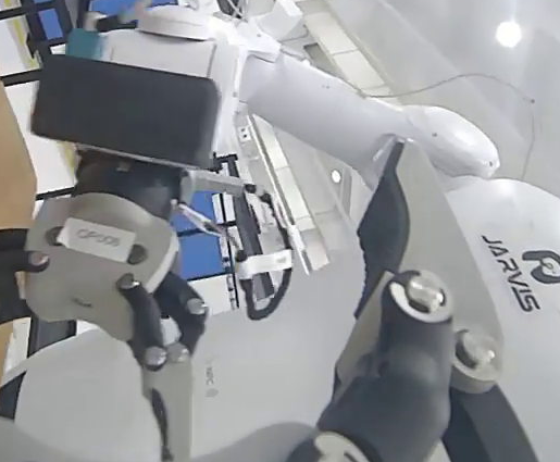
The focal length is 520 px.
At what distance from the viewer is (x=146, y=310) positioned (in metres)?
0.227

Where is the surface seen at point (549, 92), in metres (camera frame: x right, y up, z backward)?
(2.413, 1.261, -5.212)

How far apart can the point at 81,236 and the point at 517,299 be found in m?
0.350

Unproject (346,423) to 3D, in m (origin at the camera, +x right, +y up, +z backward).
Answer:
(0.008, -0.024, -0.075)

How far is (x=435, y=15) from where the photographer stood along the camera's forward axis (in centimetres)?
547.2

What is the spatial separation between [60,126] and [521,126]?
5.759 metres

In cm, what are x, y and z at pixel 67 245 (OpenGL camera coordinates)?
(-9.6, -0.9, -23.3)

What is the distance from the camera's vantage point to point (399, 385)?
0.078 meters

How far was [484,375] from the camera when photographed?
9.2 centimetres

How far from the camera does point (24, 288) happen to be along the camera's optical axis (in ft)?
0.763

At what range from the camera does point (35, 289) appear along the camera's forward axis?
23.0 cm

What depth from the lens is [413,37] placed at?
5684mm

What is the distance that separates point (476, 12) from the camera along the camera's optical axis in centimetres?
515.7

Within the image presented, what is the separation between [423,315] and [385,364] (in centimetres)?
1.1

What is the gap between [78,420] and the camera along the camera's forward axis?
0.531 meters
